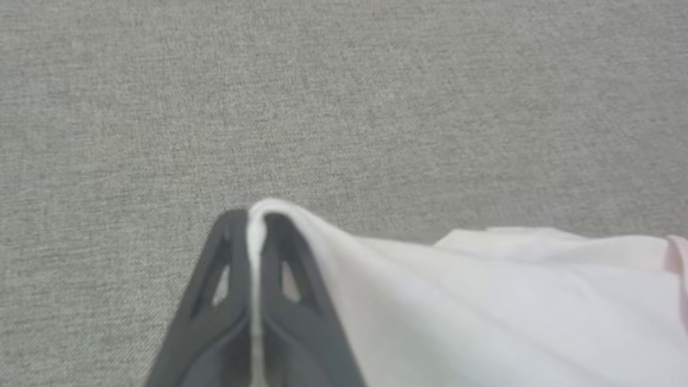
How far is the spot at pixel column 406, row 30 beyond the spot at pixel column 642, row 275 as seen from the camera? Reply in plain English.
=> Close to 0.063 metres.
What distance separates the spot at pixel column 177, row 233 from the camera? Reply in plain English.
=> 0.180 metres, roughly.
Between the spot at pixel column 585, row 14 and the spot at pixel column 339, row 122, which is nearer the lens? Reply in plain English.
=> That would be the spot at pixel column 339, row 122.
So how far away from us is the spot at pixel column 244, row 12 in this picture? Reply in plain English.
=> Roughly 0.244 metres.
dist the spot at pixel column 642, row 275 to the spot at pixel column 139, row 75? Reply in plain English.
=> Estimated: 0.184 metres.
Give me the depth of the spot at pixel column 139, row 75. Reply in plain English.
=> Roughly 0.215 metres from the viewpoint.
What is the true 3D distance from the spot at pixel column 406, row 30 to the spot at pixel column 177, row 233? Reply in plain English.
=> Somewhere around 0.132 metres.
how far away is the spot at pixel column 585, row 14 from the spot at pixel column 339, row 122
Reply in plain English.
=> ~0.134 metres
